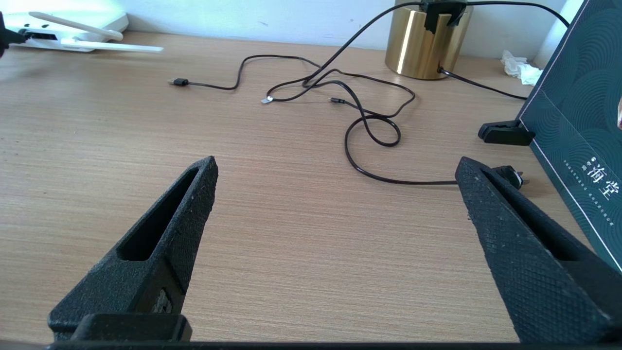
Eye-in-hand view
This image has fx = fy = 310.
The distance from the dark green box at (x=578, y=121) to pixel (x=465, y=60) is 30.6 cm.
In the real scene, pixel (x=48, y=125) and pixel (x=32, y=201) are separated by 14.1 cm, point to point.
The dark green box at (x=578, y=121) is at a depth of 32.7 cm.
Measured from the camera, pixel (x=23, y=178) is 33.4 cm away.
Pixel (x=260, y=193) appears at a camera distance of 32.6 cm.
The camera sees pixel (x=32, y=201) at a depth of 31.1 cm.
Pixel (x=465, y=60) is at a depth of 58.8 cm.
